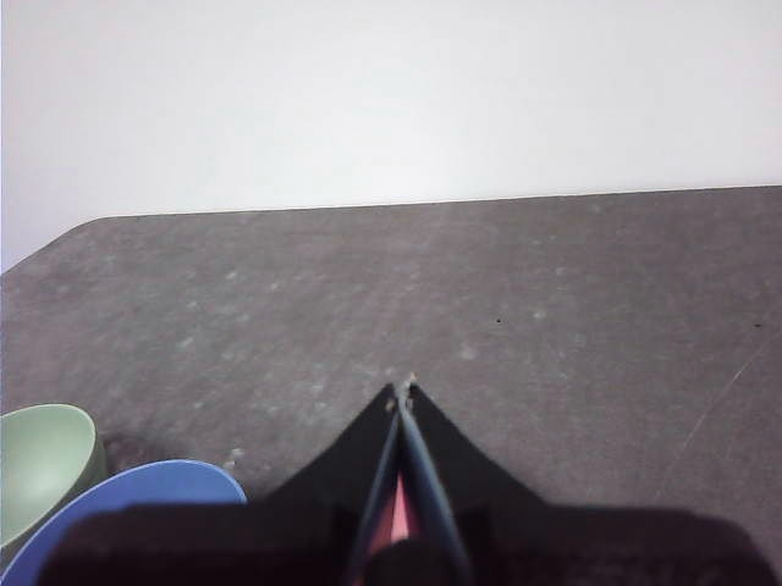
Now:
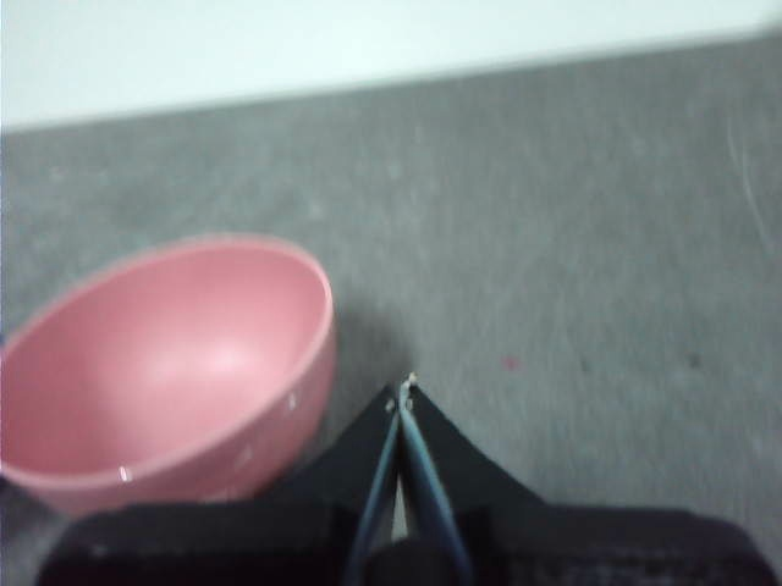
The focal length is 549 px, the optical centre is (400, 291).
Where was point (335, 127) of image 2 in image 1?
[475, 246]
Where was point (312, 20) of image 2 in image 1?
[457, 139]
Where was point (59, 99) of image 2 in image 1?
[227, 191]
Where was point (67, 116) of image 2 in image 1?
[232, 205]
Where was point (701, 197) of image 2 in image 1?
out of view
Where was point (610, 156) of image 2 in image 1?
[759, 322]
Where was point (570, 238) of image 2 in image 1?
[723, 424]
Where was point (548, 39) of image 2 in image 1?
[687, 164]
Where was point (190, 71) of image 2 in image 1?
[342, 175]
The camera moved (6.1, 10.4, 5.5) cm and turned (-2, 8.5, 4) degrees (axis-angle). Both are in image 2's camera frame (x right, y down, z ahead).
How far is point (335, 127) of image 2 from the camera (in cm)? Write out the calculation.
In image 1: (475, 246)
Lens distortion: small
Corrected for the turn = (475, 246) rotated by (2, -8.5, -4) degrees = (389, 225)
Disparity in y = 225 - 127 = 98 px
Pixels from centre = 225 - 291 = -66 px
Depth = (focal length * move down - pixels from centre * move ahead) / disparity = (549 * 10.4 - (-66) * 5.5) / 98 = (5709.6 - (-363)) / 98 = 6072.6 / 98 = 62.0 cm
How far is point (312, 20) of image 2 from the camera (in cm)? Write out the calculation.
In image 1: (457, 139)
Lens distortion: small
Corrected for the turn = (457, 139) rotated by (2, -8.5, -4) degrees = (364, 118)
Disparity in y = 118 - 20 = 98 px
Pixels from centre = 118 - 291 = -173 px
Depth = (focal length * move down - pixels from centre * move ahead) / disparity = (549 * 10.4 - (-173) * 5.5) / 98 = (5709.6 - (-951.5)) / 98 = 6661.1 / 98 = 68.0 cm
